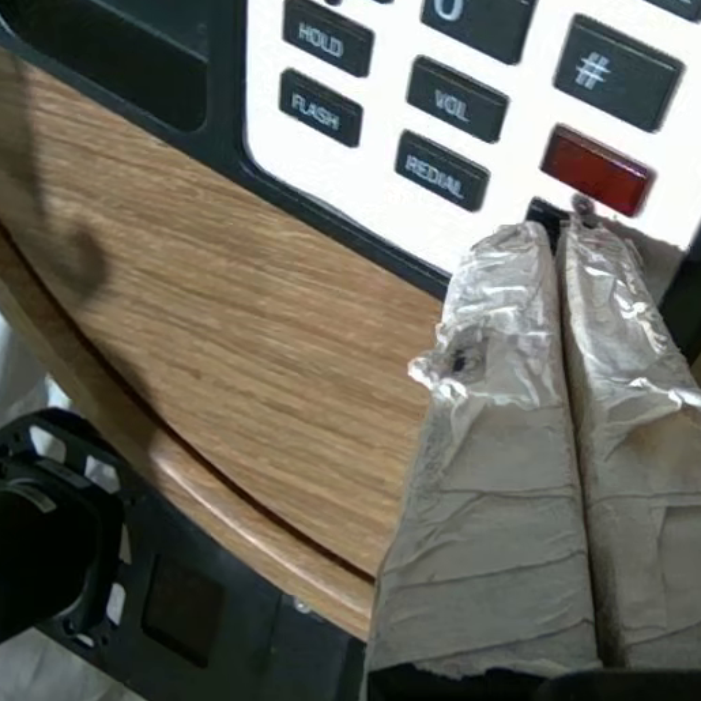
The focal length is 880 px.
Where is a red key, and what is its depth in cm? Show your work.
Position in the image: (598, 168)
Edge pixels: (547, 148), (646, 197)
Apparent size = sqrt((646 - 547)^2 + (197 - 148)^2) = 110 px
True size ≈ 1.4 cm
Depth = focal length * true size / apparent size = 880 * 1.4 / 110 = 11.2 cm
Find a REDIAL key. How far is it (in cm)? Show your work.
Position in the image: (444, 172)
Edge pixels: (399, 150), (483, 194)
Apparent size = sqrt((483 - 399)^2 + (194 - 150)^2) = 95 px
True size ≈ 1.4 cm
Depth = focal length * true size / apparent size = 880 * 1.4 / 95 = 13.0 cm
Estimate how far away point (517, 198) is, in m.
0.123
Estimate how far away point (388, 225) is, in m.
0.139
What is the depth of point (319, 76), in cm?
12.9
